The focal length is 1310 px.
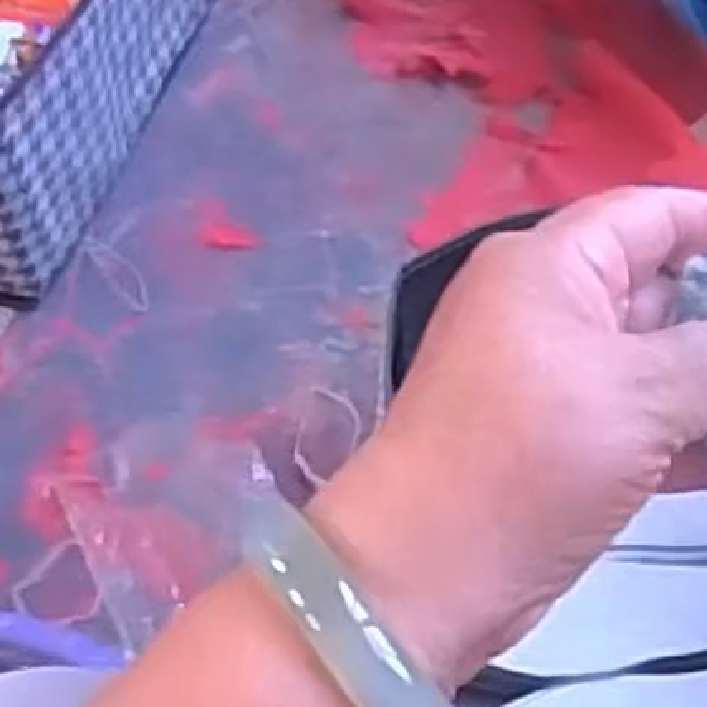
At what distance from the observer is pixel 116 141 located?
3.215ft

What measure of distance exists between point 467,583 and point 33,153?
2.210 ft

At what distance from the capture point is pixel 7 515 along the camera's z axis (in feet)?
2.92

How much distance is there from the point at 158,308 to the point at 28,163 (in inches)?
6.00

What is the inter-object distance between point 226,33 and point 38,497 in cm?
42.6

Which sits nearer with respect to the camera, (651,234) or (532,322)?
(532,322)

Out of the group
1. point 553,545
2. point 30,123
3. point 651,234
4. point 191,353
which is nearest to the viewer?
point 553,545

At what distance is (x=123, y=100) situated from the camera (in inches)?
38.17

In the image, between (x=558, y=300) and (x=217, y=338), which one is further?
(x=217, y=338)

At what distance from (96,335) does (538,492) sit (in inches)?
28.72

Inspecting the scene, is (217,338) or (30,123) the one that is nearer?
(30,123)

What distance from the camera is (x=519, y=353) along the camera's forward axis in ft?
0.84

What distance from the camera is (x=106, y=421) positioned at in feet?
2.98

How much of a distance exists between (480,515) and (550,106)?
83.0 centimetres

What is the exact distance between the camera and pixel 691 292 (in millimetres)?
297

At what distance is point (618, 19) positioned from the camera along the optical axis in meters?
1.10

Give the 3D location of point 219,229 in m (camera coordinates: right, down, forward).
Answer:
(-0.099, -0.094, 1.003)

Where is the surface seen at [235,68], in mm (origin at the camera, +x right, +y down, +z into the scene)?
(-94, -232, 1081)

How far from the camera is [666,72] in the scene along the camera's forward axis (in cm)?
111.8

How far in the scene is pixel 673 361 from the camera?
264mm

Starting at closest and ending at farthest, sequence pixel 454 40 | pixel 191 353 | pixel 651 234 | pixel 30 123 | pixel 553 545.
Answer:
1. pixel 553 545
2. pixel 651 234
3. pixel 30 123
4. pixel 191 353
5. pixel 454 40

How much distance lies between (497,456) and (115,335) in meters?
0.73

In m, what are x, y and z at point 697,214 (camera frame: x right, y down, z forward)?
(0.081, -0.033, 0.303)
